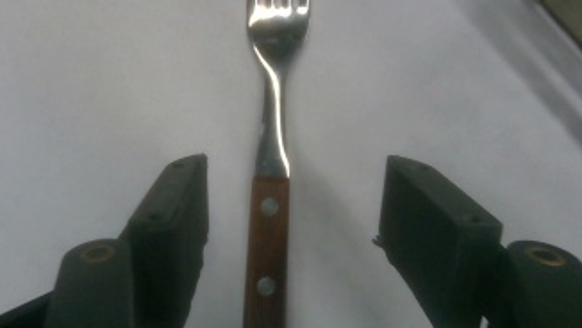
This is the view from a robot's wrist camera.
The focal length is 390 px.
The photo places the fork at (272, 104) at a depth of 14.7 centimetres.
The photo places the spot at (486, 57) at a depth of 15.2 centimetres.
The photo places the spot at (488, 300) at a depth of 7.2 centimetres.
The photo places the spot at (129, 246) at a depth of 6.8 centimetres.
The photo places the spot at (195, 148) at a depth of 14.5 centimetres.
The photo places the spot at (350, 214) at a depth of 14.6 centimetres.
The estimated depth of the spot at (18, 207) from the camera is 13.9 centimetres.
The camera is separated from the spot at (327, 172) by 14.6 centimetres.
